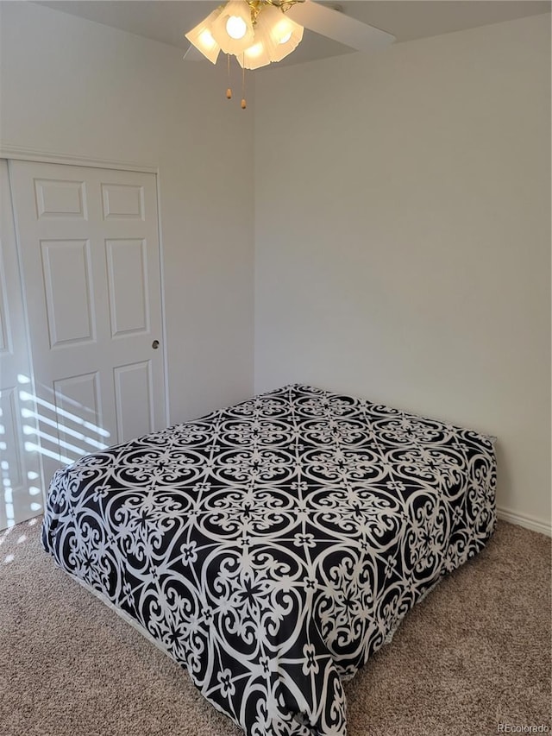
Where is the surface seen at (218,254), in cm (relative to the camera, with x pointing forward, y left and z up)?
(353, 38, 75)

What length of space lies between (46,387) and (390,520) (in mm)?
1929

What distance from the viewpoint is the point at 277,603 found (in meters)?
1.62

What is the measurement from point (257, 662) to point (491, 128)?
8.47 ft

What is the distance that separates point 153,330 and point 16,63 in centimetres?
151

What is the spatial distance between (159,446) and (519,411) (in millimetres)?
1860

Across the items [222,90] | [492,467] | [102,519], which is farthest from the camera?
[222,90]

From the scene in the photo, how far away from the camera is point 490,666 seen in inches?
77.3

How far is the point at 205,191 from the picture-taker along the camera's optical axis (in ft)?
11.1

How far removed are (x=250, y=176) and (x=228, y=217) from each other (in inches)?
13.4

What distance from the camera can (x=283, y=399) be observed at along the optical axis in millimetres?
3246

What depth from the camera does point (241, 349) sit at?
3.83 meters

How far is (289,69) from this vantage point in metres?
3.28

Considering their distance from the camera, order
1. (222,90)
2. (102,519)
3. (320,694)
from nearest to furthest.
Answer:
1. (320,694)
2. (102,519)
3. (222,90)

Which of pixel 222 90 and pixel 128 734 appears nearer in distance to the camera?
pixel 128 734

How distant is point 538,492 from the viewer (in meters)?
2.81

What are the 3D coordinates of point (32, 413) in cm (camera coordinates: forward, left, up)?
(282, 130, -24)

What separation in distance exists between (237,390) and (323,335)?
2.60ft

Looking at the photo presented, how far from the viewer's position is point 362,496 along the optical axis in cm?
213

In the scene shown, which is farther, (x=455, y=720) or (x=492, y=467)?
(x=492, y=467)

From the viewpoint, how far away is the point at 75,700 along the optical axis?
1.82m

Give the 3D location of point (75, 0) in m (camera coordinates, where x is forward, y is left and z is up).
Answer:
(2.42, 0.92, 1.68)

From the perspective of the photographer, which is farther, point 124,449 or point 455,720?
point 124,449
